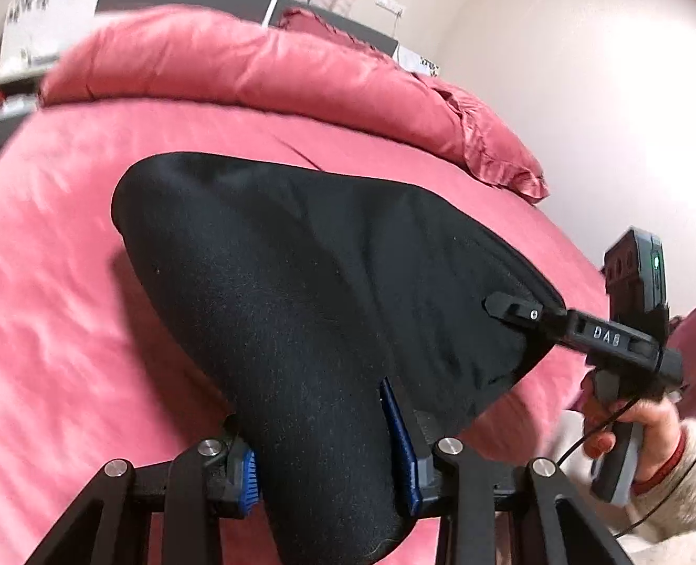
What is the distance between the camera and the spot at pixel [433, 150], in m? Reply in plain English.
The camera is separated from the spot at pixel [433, 150] by 0.898m.
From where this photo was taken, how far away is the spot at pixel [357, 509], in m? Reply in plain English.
The range from the camera to the spot at pixel [357, 509] is 0.071m.
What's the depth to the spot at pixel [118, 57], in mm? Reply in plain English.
The spot at pixel [118, 57] appears at a camera distance of 384mm.
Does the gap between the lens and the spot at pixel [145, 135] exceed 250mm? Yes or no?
Yes
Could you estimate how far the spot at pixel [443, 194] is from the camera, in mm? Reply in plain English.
The distance from the camera to the spot at pixel [443, 194] is 680mm.
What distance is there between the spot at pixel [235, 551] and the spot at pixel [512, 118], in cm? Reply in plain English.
Measured in 3D, the distance from the spot at pixel [235, 551] to the spot at pixel [512, 118] is 238.5cm.
